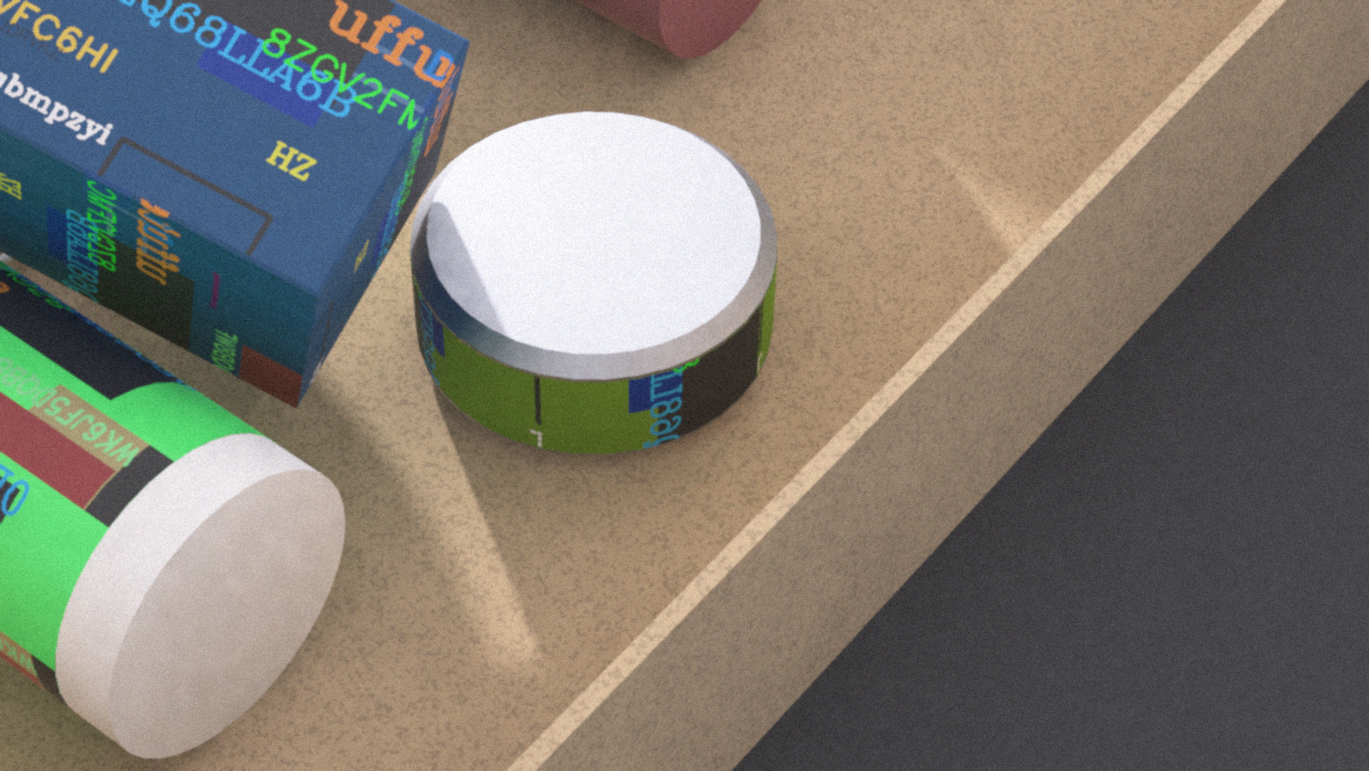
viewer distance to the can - 25.6 in
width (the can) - 3.2 in
